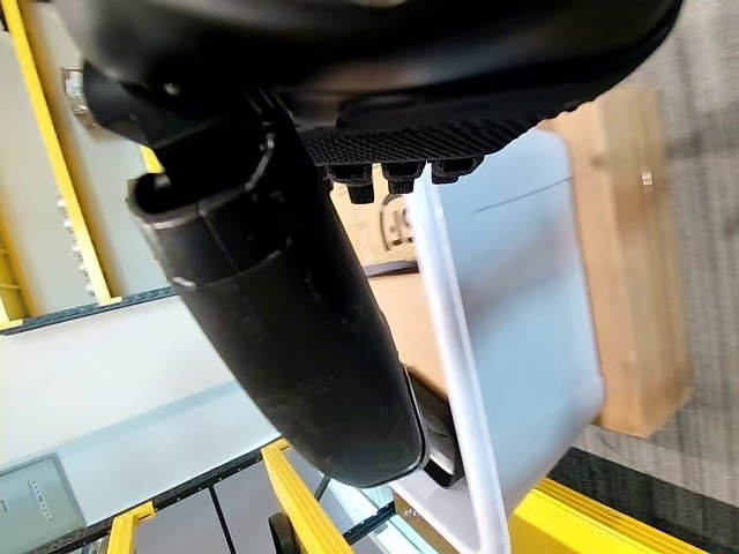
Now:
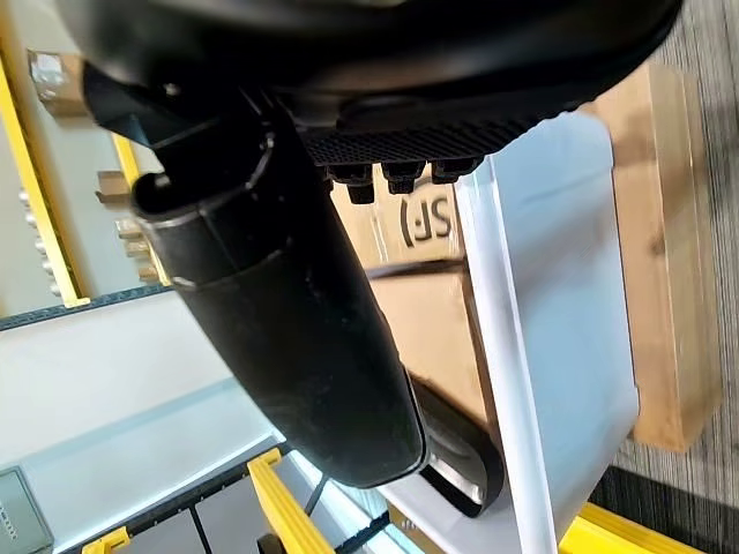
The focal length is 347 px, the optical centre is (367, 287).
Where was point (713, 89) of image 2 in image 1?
[671, 103]
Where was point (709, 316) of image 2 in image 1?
[674, 313]
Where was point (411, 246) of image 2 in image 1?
[388, 250]
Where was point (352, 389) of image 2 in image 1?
on the gripper
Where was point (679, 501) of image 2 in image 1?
[655, 489]
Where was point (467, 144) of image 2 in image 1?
on the gripper
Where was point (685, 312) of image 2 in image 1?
[644, 308]
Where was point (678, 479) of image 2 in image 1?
[654, 468]
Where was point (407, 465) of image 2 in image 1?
on the gripper
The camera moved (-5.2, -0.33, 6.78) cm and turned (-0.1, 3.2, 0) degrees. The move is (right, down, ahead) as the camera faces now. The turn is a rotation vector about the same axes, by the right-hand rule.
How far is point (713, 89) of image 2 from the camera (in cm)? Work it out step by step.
Same point in image 1: (671, 103)
Lens distortion: too large to triangulate
Depth by eye ≈ 46.6 cm
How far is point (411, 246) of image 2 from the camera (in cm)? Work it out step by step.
Same point in image 1: (388, 250)
Lens distortion: small
With the camera's turn undone = (388, 250) rotated by (0.1, -3.2, 0) degrees = (369, 249)
Parallax in x = 369 - 411 = -42 px
Pixels from centre = 369 - 367 = 2 px
Depth = (focal length · move right - pixels from centre · move ahead) / parallax = (347 · (-5.2) - 2 · 6.78) / (-42) = (-1804.4 - 13.56) / (-42) = -1817.96 / (-42) = 43.3 cm
